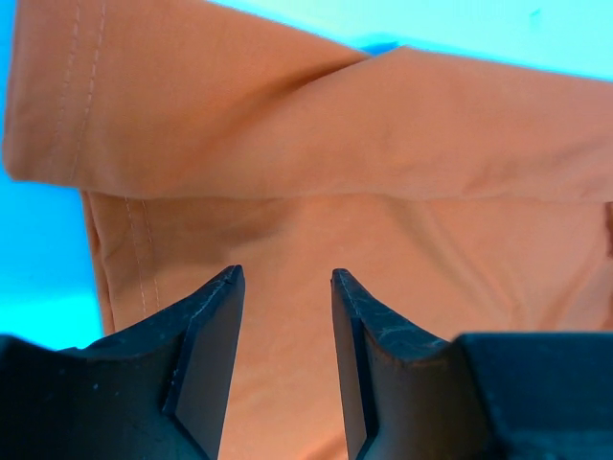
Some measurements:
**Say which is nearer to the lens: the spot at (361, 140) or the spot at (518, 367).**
spot at (518, 367)

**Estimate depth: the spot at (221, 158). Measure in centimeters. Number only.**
14.0

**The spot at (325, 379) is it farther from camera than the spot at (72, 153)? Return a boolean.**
True

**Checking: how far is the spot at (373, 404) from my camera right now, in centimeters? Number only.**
7.6

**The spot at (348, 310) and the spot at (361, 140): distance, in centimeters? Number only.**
8.5

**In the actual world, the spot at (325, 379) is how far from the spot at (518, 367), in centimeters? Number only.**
21.8

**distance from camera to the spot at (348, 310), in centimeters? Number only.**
10.6

